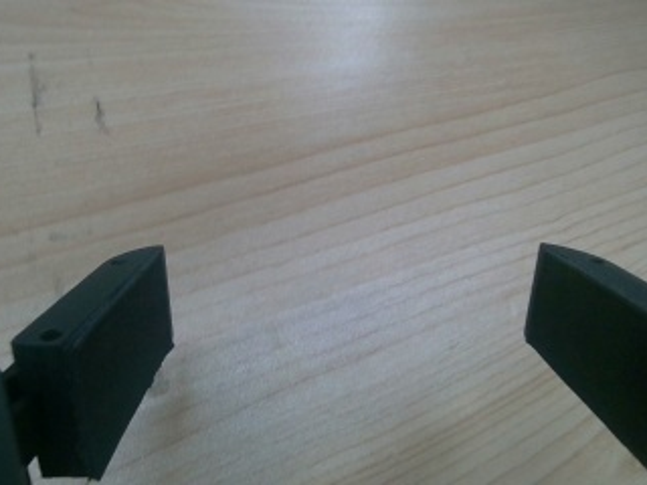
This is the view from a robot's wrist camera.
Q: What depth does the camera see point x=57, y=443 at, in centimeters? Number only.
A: 6.3
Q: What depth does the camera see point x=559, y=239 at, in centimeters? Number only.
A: 17.2
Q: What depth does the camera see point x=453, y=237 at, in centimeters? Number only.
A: 16.3
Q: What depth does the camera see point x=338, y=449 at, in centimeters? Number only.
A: 12.3
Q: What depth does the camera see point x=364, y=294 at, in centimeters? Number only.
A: 14.6
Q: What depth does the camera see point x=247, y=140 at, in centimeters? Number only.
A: 16.6
